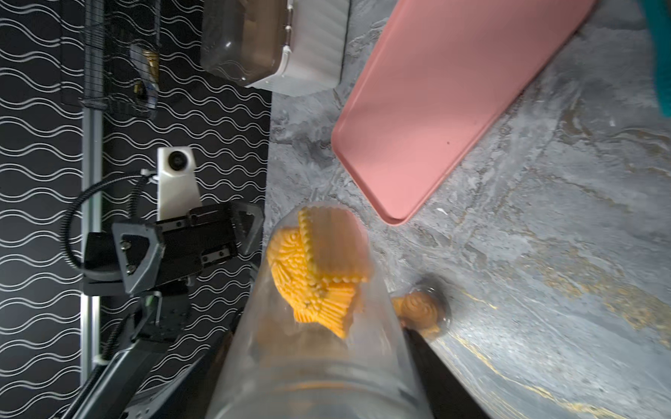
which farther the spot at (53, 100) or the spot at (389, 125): the spot at (53, 100)
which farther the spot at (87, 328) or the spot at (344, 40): the spot at (87, 328)
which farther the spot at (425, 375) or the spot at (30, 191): the spot at (30, 191)
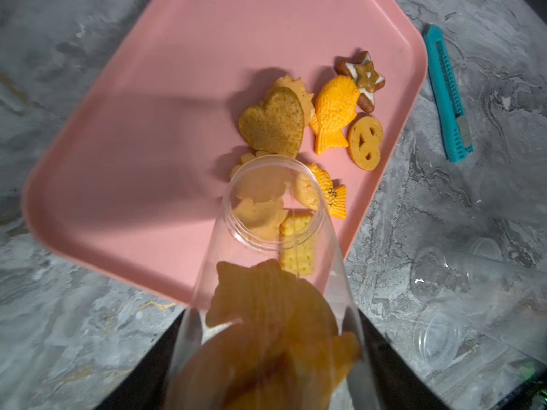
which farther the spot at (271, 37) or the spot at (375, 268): the spot at (375, 268)
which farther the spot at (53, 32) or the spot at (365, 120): the spot at (365, 120)
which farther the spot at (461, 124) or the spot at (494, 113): the spot at (494, 113)
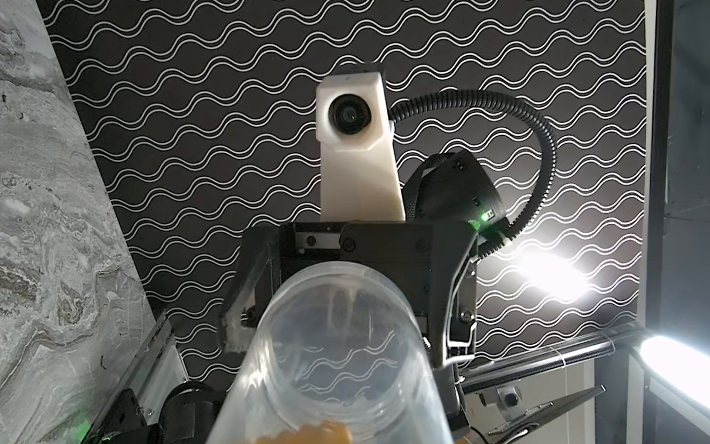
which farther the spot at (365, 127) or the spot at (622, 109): the spot at (622, 109)
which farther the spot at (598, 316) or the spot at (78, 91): the spot at (598, 316)
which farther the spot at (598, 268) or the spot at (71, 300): the spot at (598, 268)
